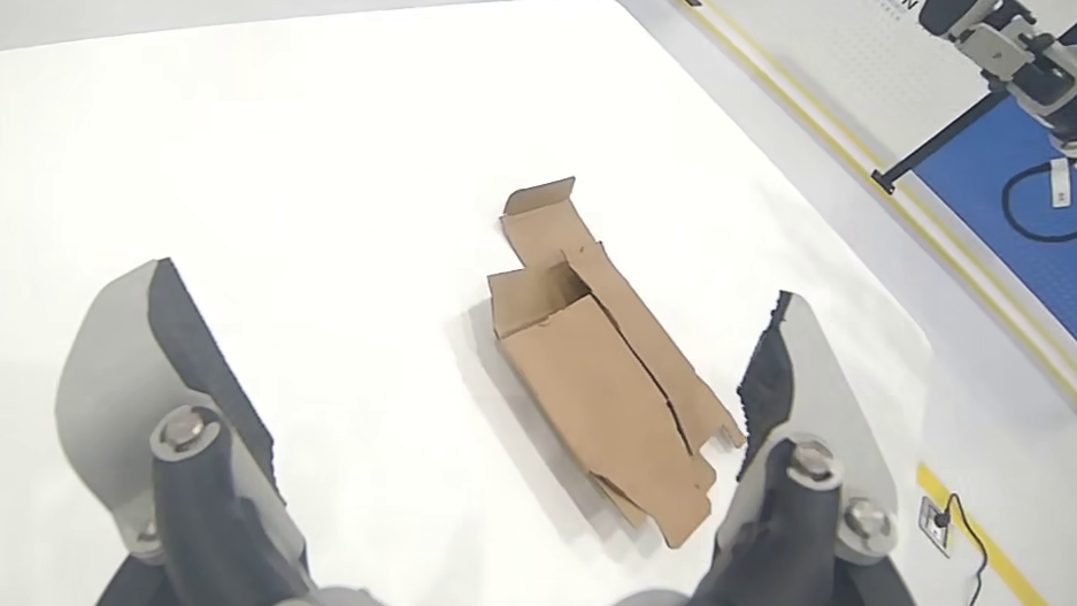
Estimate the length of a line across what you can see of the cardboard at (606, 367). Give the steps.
Real span ~ 22.3 cm
Edge pixels: (503, 213), (706, 516)
Span in pixels = sqrt((706 - 503)**2 + (516 - 213)**2) = 365 px
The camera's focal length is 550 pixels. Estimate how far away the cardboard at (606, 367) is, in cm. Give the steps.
Distance = focal length * real span / span in pixels = 550 * 22.3 / 365 = 33.6 cm
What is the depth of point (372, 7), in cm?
158.4
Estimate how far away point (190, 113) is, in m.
0.302
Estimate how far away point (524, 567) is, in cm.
26.1
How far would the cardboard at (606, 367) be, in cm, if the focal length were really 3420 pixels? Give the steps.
Distance = focal length * real span / span in pixels = 3420 * 22.3 / 365 = 208.9 cm
